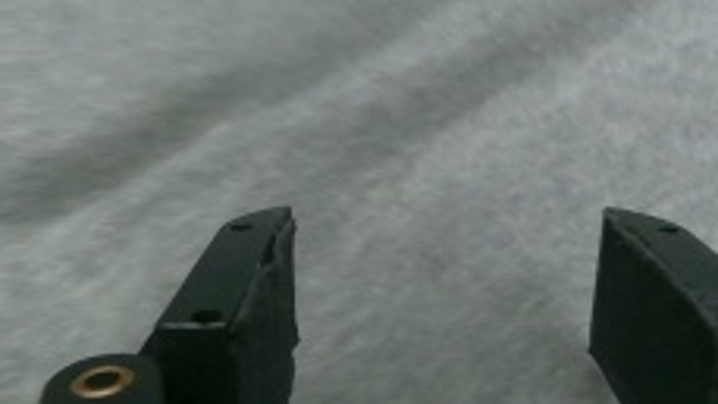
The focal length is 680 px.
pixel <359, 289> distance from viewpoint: 12.0 cm
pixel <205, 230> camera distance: 12.8 cm
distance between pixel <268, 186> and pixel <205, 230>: 1.5 cm
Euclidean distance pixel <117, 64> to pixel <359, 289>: 8.3 cm
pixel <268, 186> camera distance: 13.3 cm
